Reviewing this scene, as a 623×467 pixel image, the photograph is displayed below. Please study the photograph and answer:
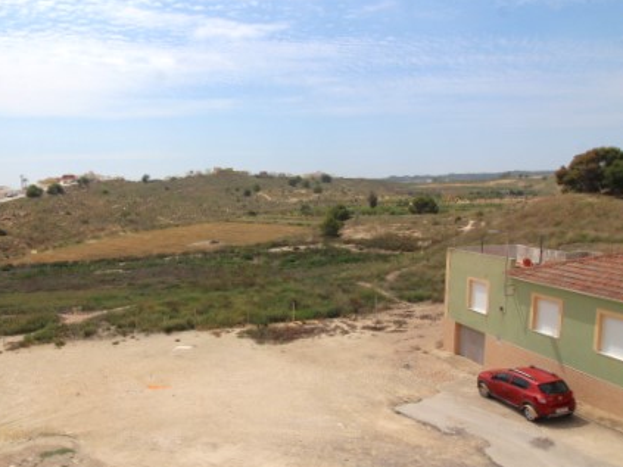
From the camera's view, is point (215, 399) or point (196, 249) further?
point (196, 249)

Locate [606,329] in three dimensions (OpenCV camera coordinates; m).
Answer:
(8.50, 2.83, 19.14)

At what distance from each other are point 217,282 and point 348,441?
1313 inches

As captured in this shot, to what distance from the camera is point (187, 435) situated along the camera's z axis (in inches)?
698

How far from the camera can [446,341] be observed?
26894mm

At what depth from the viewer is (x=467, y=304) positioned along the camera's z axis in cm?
2525

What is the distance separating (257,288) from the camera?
150ft

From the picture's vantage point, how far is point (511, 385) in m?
19.5

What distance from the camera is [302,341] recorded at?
29657 mm

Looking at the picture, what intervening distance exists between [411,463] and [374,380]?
7.38m

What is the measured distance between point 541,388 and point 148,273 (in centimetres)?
4445

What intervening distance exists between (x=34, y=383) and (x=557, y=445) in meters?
18.7

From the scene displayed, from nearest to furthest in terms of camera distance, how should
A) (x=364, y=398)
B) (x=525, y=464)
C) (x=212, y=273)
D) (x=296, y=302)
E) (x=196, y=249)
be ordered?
(x=525, y=464)
(x=364, y=398)
(x=296, y=302)
(x=212, y=273)
(x=196, y=249)

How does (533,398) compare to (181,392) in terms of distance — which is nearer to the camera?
(533,398)

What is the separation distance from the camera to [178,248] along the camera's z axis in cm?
7761

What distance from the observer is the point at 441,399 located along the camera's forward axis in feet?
68.4

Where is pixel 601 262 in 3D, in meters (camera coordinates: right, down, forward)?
(9.02, 0.97, 20.72)

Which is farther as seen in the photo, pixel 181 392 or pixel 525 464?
pixel 181 392

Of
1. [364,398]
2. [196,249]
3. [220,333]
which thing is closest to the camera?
[364,398]

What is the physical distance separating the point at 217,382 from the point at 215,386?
1.91 feet

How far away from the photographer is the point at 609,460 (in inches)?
631

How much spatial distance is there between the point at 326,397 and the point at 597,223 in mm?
39090

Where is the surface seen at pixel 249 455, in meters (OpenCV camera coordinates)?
(-1.67, 5.98, 16.25)
